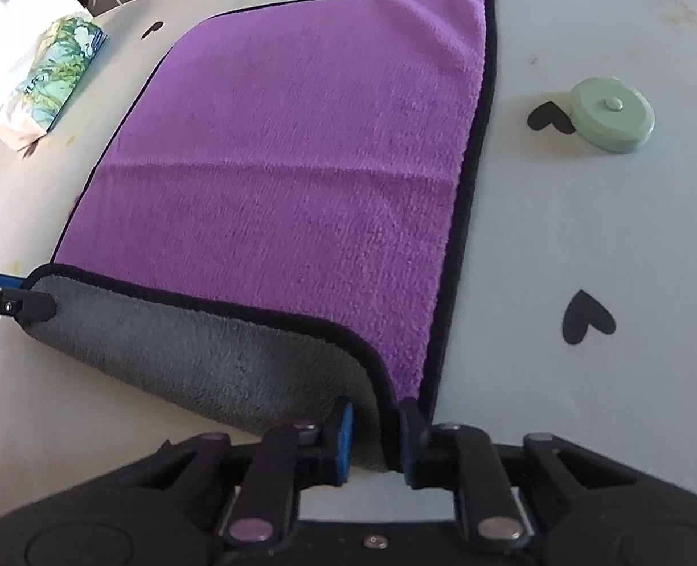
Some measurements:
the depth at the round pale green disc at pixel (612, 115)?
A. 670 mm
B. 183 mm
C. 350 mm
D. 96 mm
B
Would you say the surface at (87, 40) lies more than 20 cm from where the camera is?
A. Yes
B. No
A
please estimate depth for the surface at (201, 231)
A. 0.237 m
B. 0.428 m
A
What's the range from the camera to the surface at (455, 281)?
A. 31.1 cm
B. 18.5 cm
B
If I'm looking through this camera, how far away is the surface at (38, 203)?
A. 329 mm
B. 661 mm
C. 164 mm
A
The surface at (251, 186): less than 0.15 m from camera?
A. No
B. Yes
A
